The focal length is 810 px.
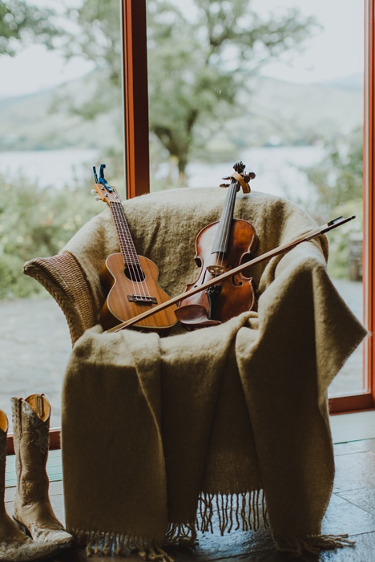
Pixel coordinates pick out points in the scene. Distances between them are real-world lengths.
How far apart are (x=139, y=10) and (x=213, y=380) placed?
5.01 ft

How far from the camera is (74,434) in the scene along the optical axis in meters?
2.08

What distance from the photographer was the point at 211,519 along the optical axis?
2.18 meters

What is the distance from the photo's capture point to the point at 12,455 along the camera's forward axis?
2.87 meters

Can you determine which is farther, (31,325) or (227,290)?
(31,325)

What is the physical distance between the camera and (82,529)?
2.11 m

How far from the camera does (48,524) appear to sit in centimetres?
212

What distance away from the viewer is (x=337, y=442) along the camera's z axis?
2.94 m

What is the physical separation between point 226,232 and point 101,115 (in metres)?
0.81

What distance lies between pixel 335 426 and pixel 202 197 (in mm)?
1074

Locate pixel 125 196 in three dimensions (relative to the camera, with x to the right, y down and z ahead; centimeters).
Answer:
(-23, -32, 303)

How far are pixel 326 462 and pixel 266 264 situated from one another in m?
0.68

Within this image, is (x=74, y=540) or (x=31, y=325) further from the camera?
(x=31, y=325)

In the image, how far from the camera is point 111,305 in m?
2.32

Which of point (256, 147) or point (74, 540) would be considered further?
point (256, 147)

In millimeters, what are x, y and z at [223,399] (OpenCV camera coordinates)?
(93, 303, 2071)

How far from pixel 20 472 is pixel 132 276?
67 cm

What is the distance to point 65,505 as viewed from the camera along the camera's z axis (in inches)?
82.5

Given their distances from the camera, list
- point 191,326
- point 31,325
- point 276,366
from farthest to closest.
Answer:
1. point 31,325
2. point 191,326
3. point 276,366

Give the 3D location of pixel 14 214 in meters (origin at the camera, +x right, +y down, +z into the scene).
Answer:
(-0.63, -0.24, 2.92)

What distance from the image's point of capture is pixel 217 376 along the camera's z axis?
2.04 m

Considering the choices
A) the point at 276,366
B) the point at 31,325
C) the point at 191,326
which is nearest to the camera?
the point at 276,366

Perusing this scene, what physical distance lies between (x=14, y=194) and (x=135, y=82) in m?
0.61
